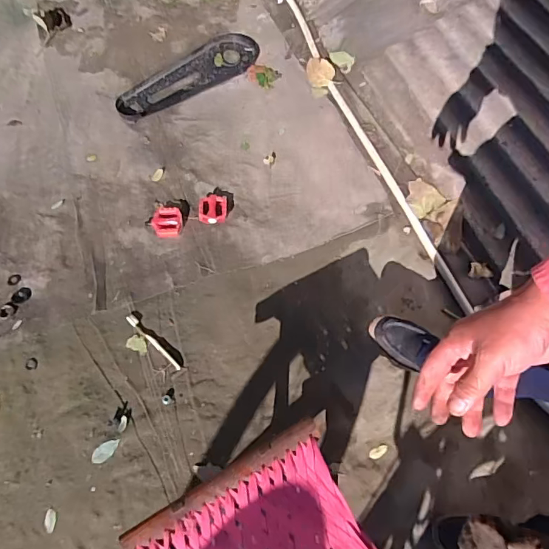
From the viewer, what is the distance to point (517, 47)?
1218mm

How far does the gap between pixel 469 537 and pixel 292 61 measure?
56.57 inches

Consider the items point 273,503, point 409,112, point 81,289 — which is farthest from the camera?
point 409,112

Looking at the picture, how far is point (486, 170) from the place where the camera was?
3.868 ft

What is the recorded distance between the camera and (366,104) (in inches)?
53.59

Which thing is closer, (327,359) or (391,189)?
(327,359)

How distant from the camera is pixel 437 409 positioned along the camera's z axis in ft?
1.520

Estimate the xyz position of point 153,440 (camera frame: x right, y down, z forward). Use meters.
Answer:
(-0.256, 0.353, 0.936)

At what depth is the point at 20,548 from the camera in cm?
82.5

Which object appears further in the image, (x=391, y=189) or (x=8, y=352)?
(x=391, y=189)

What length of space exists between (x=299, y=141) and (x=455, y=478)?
1.002 metres

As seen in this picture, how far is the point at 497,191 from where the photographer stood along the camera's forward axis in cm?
116.5

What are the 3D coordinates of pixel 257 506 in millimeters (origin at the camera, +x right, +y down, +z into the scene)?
(-25, 338, 650)

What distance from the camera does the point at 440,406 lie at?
0.464 m

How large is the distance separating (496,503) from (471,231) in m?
0.628

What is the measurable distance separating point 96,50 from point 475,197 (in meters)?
1.264

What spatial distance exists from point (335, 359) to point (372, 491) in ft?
0.926

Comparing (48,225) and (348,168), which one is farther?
(348,168)

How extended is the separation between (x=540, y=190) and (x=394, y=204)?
0.349 m

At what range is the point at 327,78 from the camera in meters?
1.415

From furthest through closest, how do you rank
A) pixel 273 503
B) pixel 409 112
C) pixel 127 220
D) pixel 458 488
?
pixel 409 112 > pixel 127 220 > pixel 458 488 > pixel 273 503

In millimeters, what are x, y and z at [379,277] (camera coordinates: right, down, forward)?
(268, 7, 1153)

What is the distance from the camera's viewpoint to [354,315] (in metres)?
1.096
